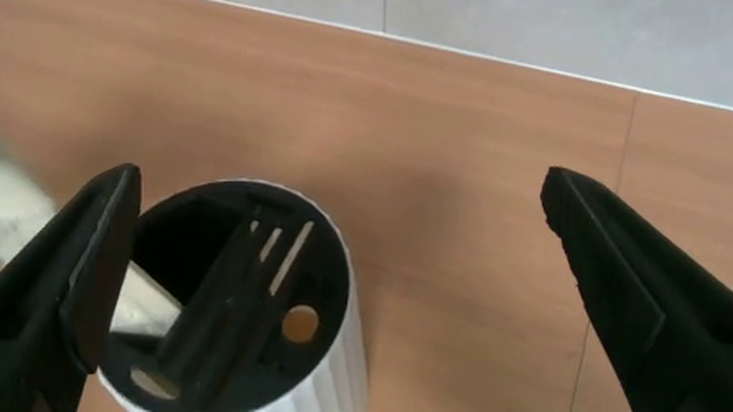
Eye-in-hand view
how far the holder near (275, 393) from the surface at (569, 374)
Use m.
approx. 0.294 m
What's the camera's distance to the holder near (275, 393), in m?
approx. 0.245 m
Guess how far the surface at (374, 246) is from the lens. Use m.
approx. 0.527 m
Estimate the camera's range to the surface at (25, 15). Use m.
approx. 0.812 m
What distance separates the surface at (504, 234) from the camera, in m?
approx. 0.533 m
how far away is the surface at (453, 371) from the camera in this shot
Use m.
approx. 0.455 m
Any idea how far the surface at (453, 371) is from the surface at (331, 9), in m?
approx. 0.516 m
